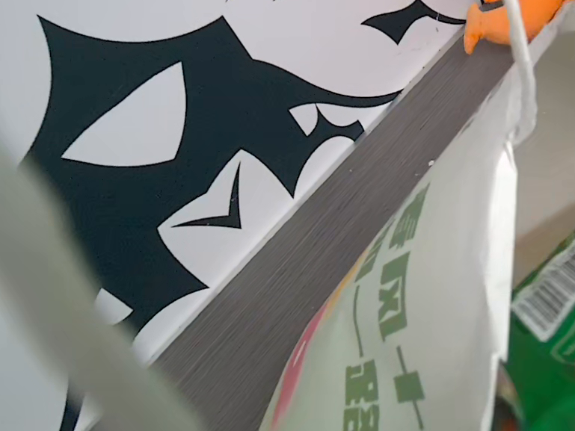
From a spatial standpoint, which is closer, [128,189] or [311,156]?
[128,189]

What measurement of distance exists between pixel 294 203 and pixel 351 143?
9.8 cm

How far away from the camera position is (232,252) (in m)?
0.590

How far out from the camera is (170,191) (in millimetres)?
543

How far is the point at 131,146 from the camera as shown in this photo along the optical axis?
20.27 inches

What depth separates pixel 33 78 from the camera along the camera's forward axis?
46.9 centimetres

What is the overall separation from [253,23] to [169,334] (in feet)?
0.986

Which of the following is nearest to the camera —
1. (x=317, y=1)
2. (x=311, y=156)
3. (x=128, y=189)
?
(x=128, y=189)

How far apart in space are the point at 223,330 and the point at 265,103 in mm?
216

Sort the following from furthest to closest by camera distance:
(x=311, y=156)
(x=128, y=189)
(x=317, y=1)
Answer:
(x=311, y=156), (x=317, y=1), (x=128, y=189)

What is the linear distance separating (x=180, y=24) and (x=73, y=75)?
0.093 m

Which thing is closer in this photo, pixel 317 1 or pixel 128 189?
pixel 128 189

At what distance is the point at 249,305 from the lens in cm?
52.4

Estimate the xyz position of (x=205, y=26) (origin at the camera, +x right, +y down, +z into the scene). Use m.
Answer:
(-0.067, -0.164, 0.514)

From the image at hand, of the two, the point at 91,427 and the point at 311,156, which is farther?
the point at 311,156

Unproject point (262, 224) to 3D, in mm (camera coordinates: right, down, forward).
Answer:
(-21, 8, 599)

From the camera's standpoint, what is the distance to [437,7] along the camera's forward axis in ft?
2.104

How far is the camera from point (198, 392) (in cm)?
49.1

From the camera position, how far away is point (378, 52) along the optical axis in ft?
2.022

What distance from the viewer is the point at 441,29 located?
2.147ft

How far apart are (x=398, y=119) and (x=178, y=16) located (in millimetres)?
238

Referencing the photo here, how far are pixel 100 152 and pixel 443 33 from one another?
426 millimetres

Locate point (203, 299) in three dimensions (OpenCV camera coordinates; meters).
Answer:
(-0.076, 0.080, 0.583)
